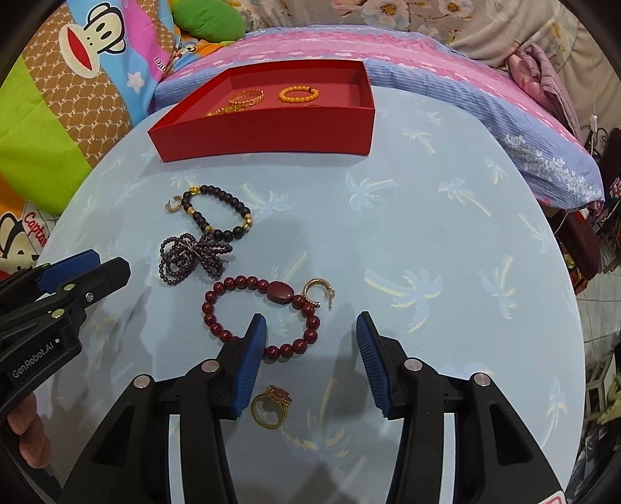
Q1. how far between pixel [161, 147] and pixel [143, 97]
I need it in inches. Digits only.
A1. 13.7

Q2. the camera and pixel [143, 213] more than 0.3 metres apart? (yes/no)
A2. no

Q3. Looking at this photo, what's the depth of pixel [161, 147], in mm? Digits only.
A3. 215

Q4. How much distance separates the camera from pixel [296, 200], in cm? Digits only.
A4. 18.4

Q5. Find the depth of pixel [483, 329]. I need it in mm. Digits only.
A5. 123

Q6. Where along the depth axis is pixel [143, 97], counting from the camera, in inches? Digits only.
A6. 13.7

